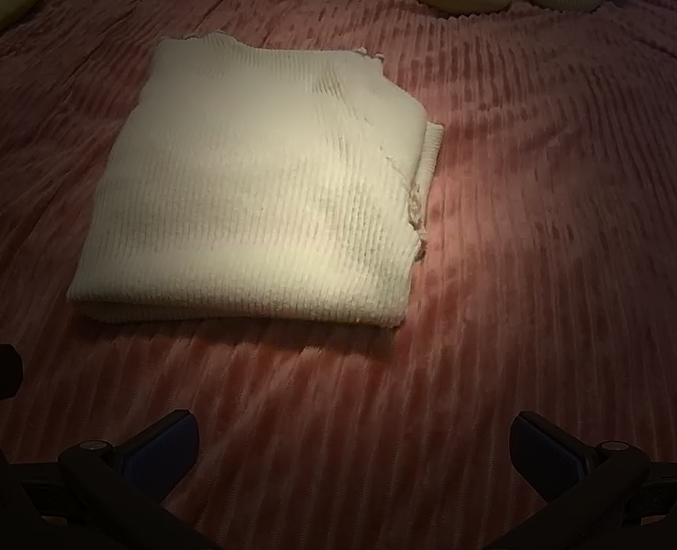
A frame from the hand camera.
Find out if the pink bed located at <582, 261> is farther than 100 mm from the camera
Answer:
Yes
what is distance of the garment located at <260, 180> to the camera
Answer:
277 mm
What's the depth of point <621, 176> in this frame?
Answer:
365 mm
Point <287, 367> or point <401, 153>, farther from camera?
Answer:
Point <401, 153>
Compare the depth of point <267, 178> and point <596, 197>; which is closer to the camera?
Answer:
Point <267, 178>
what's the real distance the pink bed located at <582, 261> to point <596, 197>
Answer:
73 mm
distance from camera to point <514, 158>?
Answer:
378 mm
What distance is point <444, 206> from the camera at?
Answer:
348 mm
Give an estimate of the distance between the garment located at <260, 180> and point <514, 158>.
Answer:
214 mm
